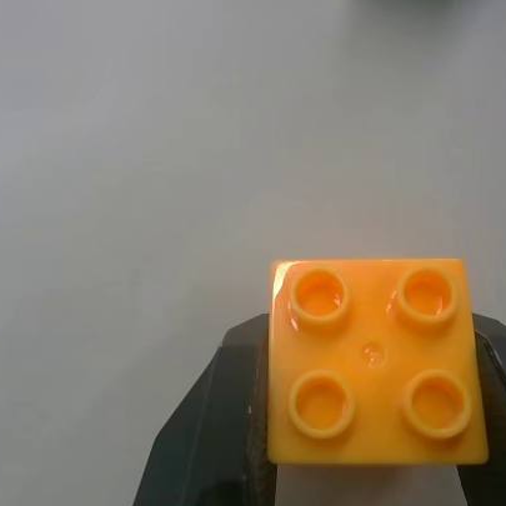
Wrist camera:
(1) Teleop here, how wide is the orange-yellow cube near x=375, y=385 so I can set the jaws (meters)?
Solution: About 0.033 m.
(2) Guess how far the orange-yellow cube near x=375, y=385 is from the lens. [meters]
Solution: About 0.076 m.
